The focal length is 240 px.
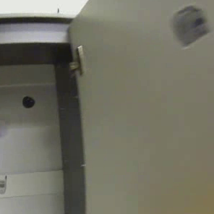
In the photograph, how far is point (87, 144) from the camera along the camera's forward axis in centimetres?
42.7

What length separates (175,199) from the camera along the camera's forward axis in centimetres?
21.8

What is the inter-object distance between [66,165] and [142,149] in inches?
14.21

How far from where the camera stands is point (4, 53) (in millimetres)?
498

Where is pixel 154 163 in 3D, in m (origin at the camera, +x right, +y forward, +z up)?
(0.055, 0.255, -0.067)

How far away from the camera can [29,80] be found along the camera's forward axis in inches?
26.39

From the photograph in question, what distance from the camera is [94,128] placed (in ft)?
1.31

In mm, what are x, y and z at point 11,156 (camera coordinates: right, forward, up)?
(-261, 601, -153)

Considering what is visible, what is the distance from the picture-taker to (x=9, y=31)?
0.42m

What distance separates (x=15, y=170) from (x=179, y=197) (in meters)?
0.52

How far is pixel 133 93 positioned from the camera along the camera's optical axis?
30.0 centimetres

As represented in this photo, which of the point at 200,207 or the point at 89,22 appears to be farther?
the point at 89,22

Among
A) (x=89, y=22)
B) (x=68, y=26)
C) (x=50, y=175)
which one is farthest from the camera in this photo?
(x=50, y=175)

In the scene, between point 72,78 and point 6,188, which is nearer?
point 72,78

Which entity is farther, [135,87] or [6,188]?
[6,188]

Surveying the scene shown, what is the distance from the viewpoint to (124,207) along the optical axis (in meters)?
0.30

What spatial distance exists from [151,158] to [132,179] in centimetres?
5.1

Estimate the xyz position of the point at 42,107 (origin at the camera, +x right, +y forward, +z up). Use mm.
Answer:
(-184, 668, 1)

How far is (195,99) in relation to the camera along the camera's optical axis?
0.21 meters

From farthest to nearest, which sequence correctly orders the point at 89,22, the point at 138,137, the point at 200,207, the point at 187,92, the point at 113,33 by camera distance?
the point at 89,22 → the point at 113,33 → the point at 138,137 → the point at 187,92 → the point at 200,207

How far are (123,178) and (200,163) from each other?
14.3 centimetres

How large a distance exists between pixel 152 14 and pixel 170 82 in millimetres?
98

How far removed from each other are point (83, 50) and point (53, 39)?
7.5 centimetres
